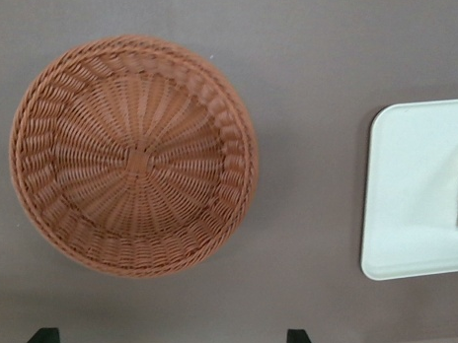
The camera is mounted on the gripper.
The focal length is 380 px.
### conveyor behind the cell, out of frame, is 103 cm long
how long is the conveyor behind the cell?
The conveyor is 103 cm long.

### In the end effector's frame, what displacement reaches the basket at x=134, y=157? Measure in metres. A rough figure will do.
Left: 0.08 meters, up: 0.07 meters, forward: 0.35 meters.

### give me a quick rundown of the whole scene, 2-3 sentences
A round brown wicker basket sits empty on the left of a plain grey surface. On the right, a pale white tray with rounded corners is cut off by the edge of the frame. Two small dark tips, likely the gripper's, poke in at the bottom edge.

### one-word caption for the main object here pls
Basket

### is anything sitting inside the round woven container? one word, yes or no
No

